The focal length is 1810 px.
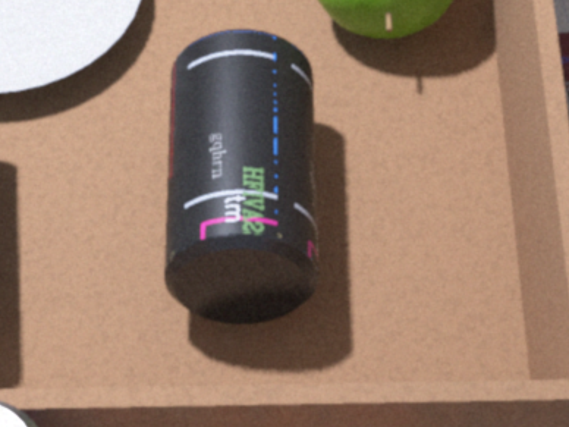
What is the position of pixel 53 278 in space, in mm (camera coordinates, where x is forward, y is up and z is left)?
(817, -29, 104)

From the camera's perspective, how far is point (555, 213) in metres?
0.702

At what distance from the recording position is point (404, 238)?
828mm

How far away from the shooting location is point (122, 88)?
883mm

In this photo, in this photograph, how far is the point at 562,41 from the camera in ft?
2.884

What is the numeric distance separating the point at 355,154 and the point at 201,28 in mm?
110

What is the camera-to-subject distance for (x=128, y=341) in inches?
31.38

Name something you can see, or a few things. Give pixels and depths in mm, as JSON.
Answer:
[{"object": "can", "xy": [241, 178], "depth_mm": 766}]

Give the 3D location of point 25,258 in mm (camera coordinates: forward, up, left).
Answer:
(824, -21, 118)

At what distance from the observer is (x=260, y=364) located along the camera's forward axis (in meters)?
0.789

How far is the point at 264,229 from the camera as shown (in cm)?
75.2

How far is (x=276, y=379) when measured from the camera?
2.573 ft
